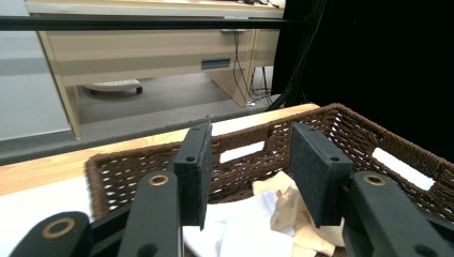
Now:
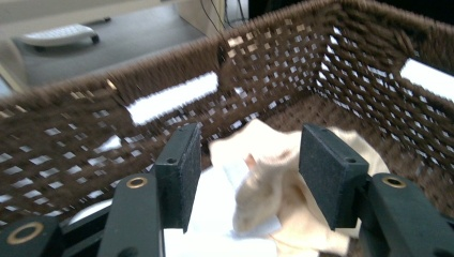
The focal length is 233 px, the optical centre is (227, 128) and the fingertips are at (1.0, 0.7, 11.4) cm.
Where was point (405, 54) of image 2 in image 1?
[373, 144]
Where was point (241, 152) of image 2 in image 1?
[273, 189]
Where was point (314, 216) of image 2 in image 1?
[314, 231]
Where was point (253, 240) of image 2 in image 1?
[280, 233]
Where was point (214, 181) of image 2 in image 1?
[255, 204]
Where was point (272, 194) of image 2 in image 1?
[293, 207]
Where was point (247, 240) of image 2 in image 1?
[277, 232]
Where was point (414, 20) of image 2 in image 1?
[376, 127]
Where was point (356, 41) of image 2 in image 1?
[346, 131]
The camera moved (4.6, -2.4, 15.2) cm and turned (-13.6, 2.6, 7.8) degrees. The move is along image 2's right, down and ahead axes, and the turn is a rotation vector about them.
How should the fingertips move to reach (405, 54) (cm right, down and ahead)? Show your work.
In image 1: (373, 144)
Lens distortion: small
Corrected for the turn = (373, 144) rotated by (13.6, -2.6, -7.8) degrees = (359, 69)
Parallax in x = 359 − 405 = -46 px
Pixels from centre = 359 − 227 = 132 px
Depth = (focal length × move right − pixels from centre × move ahead) / parallax = (233 × 4.6 − 132 × 15.2) / (-46) = (1071.8 − 2006.4) / (-46) = -934.6 / (-46) = 20.3 cm
Right of the camera ≈ 15.6 cm
Down from the camera ≈ -6.6 cm
From the fingertips = (right, down, depth) − fingertips = (15.6, -6.6, 20.3) − (1.0, 0.7, 11.4) = (14.6, -7.3, 8.9) cm
Would the fingertips close on that exact spot? no
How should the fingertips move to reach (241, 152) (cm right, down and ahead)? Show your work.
In image 1: (273, 189)
Lens distortion: small
Corrected for the turn = (273, 189) rotated by (13.6, -2.6, -7.8) degrees = (265, 126)
Parallax in y = 126 − 152 = -26 px
Pixels from centre = 126 − 128 = -2 px
Depth = (focal length × move down − pixels from centre × move ahead) / parallax = (233 × (-2.4) − (-2) × 15.2) / (-26) = (-559.2 − (-30.4)) / (-26) = -528.8 / (-26) = 20.3 cm
Right of the camera = (x − centre x) × depth / focal length = (241 − 227) × 20.3 / 233 = 1.2 cm
Down from the camera = (y − centre y) × depth / focal length = (152 − 128) × 20.3 / 233 = 2.1 cm
From the fingertips = (right, down, depth) − fingertips = (1.2, 2.1, 20.3) − (1.0, 0.7, 11.4) = (0.2, 1.4, 8.9) cm
Would the fingertips close on that exact spot? no
